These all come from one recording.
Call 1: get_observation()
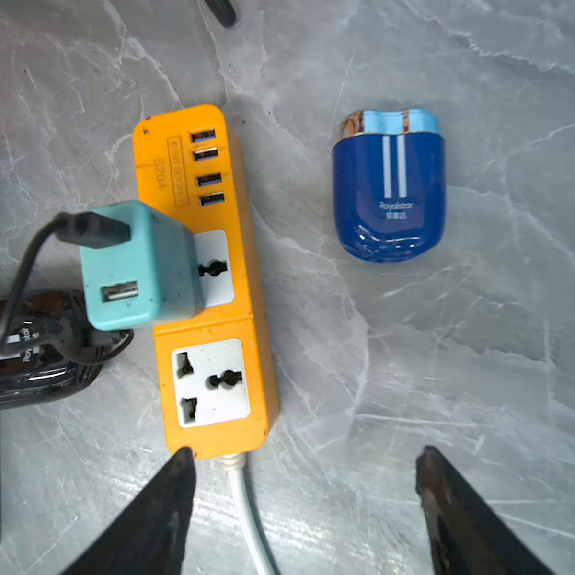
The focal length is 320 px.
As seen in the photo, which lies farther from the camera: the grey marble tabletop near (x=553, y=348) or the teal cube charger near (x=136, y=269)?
The grey marble tabletop
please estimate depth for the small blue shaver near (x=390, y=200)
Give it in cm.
15.2 centimetres
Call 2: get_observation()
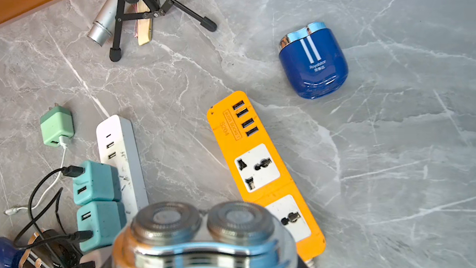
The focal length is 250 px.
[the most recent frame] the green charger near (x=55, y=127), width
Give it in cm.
4.8 centimetres
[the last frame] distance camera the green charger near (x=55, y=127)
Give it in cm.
37.6 centimetres
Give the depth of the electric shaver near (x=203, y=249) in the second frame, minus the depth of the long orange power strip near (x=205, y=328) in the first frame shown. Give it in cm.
-8.9 centimetres
